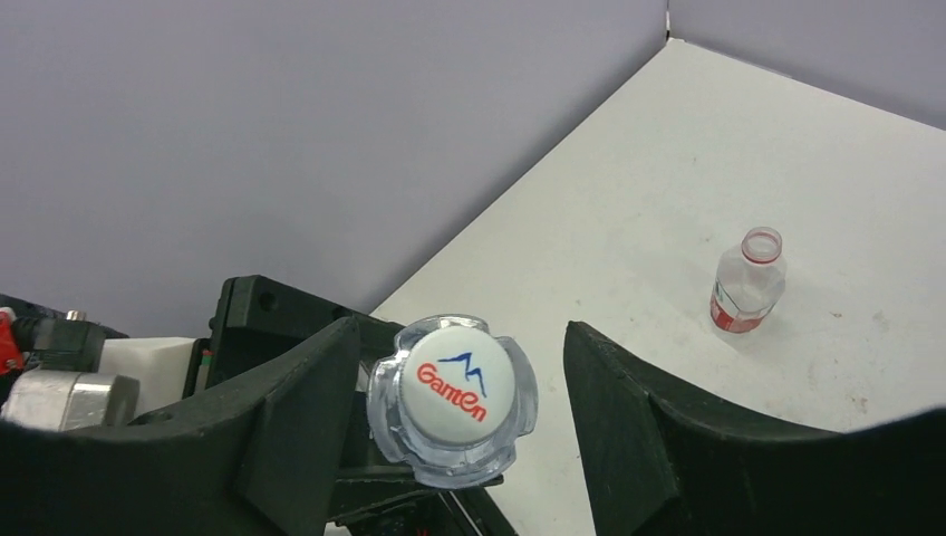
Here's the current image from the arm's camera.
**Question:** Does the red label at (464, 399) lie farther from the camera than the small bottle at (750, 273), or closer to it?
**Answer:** closer

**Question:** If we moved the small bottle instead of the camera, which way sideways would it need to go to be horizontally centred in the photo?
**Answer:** left

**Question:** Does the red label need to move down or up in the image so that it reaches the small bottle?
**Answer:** up

